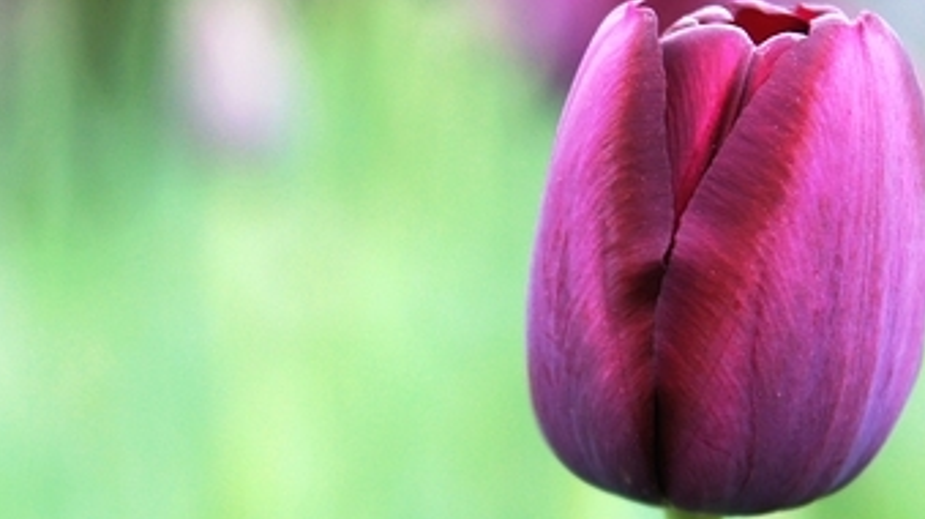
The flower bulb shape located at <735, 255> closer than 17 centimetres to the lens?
no

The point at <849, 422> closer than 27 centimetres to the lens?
no

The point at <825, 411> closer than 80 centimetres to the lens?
yes

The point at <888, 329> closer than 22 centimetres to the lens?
no

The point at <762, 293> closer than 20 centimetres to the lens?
no

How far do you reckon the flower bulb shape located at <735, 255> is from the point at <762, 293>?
I'd say 6 millimetres.

